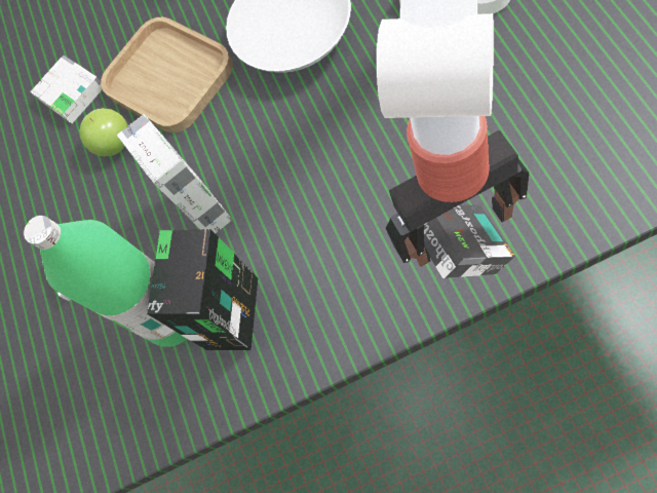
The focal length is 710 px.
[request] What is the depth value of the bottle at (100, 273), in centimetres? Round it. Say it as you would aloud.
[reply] seventy-five centimetres
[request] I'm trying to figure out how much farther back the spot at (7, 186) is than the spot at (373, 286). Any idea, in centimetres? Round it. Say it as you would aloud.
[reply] twenty centimetres
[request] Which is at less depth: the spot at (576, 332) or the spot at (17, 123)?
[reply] the spot at (17, 123)
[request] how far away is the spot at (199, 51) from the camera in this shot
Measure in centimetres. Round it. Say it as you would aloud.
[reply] one hundred fourteen centimetres
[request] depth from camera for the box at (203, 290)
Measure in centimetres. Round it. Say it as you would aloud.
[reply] seventy-nine centimetres
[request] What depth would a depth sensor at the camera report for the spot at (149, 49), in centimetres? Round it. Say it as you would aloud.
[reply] one hundred sixteen centimetres
